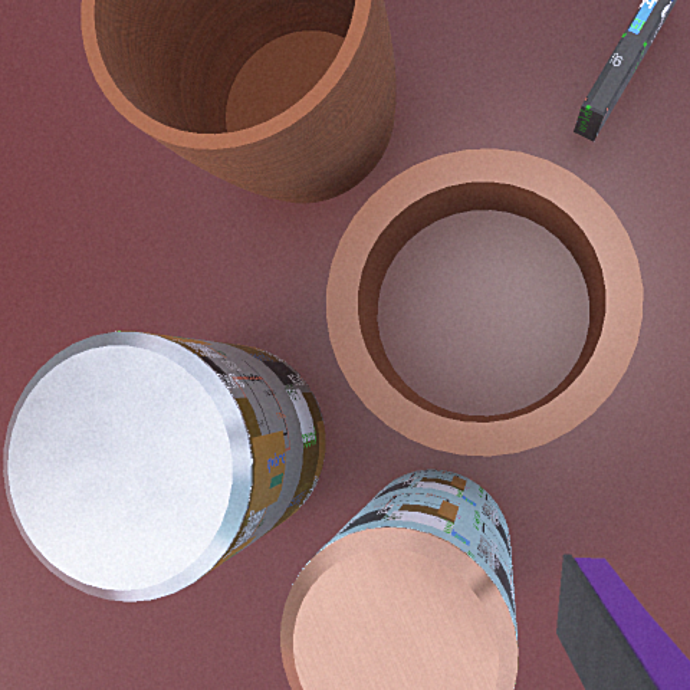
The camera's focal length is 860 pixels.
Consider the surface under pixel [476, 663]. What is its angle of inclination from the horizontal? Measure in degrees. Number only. 0
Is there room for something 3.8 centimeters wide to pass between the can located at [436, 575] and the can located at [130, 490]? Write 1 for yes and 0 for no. 0
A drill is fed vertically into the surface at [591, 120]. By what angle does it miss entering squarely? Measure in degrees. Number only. 90
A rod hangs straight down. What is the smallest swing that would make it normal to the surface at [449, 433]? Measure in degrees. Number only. 0
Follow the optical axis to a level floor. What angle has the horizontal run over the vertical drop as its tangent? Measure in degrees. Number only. 10
